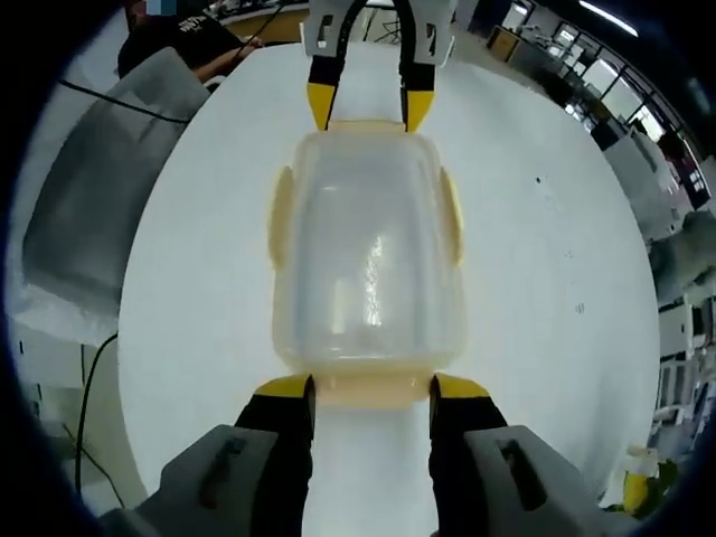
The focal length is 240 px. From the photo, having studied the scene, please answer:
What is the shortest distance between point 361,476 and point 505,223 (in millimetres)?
316

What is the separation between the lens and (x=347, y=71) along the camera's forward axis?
0.335 meters

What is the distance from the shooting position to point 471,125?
310 millimetres

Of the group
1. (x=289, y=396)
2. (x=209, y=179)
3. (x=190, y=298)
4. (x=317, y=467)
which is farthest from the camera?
(x=209, y=179)

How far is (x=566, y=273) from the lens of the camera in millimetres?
244

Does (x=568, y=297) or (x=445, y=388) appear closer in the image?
(x=445, y=388)

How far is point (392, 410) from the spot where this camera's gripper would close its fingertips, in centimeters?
8.2

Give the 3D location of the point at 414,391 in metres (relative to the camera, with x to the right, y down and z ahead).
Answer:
(0.025, 0.062, 0.112)

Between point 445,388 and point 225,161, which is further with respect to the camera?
point 225,161

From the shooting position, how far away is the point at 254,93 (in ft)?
0.961

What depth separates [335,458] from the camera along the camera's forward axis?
0.160 metres

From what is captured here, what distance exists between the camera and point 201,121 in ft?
0.869

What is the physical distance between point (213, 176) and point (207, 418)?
0.895 feet

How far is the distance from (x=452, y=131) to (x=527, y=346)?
312 millimetres

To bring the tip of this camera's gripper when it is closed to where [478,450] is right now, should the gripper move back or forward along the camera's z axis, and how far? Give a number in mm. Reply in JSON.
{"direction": "back", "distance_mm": 80}

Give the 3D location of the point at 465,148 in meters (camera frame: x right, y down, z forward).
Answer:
(0.143, -0.180, 0.287)

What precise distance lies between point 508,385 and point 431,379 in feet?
0.507

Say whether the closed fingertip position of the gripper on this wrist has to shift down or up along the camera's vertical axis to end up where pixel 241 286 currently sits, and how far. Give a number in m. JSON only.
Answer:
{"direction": "up", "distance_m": 0.042}

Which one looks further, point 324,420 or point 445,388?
point 324,420

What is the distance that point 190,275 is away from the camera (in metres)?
0.194

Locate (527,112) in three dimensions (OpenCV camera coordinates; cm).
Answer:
(40.1, -40.1, 38.5)

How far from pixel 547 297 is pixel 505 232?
0.098 m

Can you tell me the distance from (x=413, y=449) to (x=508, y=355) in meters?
0.133

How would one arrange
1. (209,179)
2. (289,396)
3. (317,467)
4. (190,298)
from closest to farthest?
1. (289,396)
2. (317,467)
3. (190,298)
4. (209,179)

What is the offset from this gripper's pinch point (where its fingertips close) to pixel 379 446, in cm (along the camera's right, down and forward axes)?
(0.0, 9.7, 3.9)

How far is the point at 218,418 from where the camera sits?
0.156 m

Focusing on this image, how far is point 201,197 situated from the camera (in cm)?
22.2
